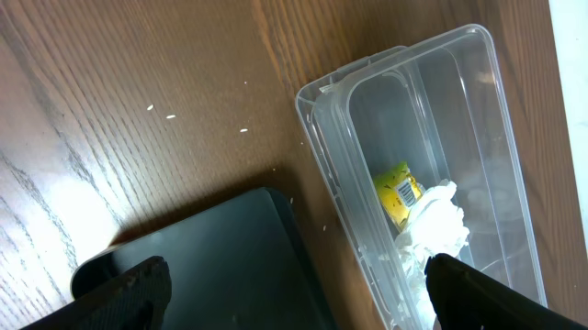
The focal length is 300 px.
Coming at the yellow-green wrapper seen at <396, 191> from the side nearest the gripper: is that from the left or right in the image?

left

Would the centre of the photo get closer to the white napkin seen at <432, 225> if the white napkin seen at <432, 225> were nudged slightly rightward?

no

